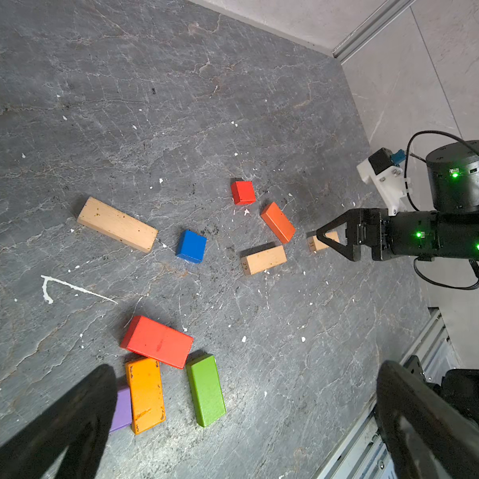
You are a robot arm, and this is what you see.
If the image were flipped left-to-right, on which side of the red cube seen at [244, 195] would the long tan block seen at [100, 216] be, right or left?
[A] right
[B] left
[A]
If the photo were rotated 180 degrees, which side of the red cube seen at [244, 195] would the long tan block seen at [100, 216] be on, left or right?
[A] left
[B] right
[B]
